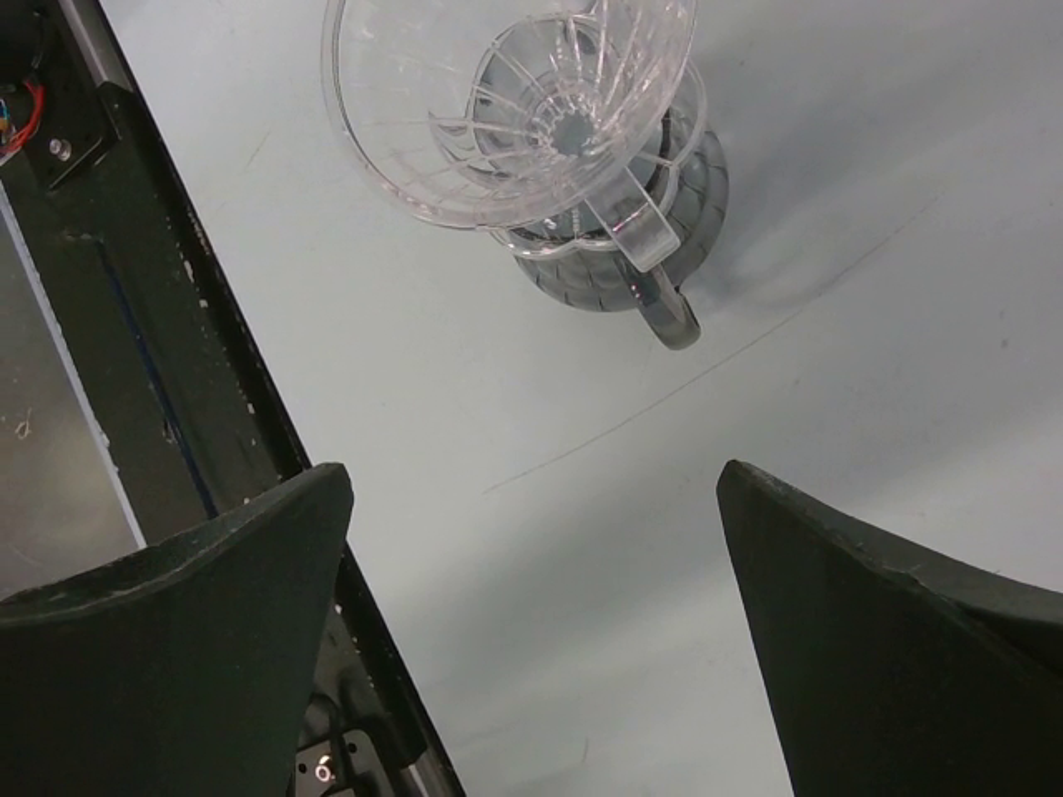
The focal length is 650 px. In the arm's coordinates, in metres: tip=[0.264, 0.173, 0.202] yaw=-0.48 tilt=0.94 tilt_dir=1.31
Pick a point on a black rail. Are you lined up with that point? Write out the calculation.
Black rail: pixel (150, 382)
Spot straight below the gripper: (648, 443)
Gap right in the picture ≈ -0.328 m
Gap up in the picture ≈ 0.038 m
Picture right, in the arm's axes = (cos(yaw), sin(yaw)) = (cos(-0.48), sin(-0.48)) = (0.887, -0.462)
Picture up, in the arm's axes = (-sin(yaw), cos(yaw)) = (0.462, 0.887)
Move = gap right × picture right + gap up × picture up = -0.328 × (0.887, -0.462) + 0.038 × (0.462, 0.887) = (-0.273, 0.185) m
Goal = tip + move = (0.264, 0.173) + (-0.273, 0.185) = (-0.009, 0.358) m
Length of the move = √((-0.273)² + 0.185²) = 0.330 m
Lined up (within 0.02 m)? 0.330 ≥ 0.02, so no
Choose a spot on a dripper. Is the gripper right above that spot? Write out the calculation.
Dripper: pixel (515, 100)
Spot straight below the gripper: (648, 443)
Gap right in the picture ≈ -0.031 m
Gap up in the picture ≈ 0.128 m
Picture right, in the arm's axes = (cos(yaw), sin(yaw)) = (cos(-0.48), sin(-0.48)) = (0.887, -0.462)
Picture up, in the arm's axes = (-sin(yaw), cos(yaw)) = (0.462, 0.887)
Move = gap right × picture right + gap up × picture up = -0.031 × (0.887, -0.462) + 0.128 × (0.462, 0.887) = (0.032, 0.128) m
Goal = tip + move = (0.264, 0.173) + (0.032, 0.128) = (0.296, 0.301) m
Length of the move = √(0.032² + 0.128²) = 0.132 m
Lined up (within 0.02 m)? 0.132 ≥ 0.02, so no
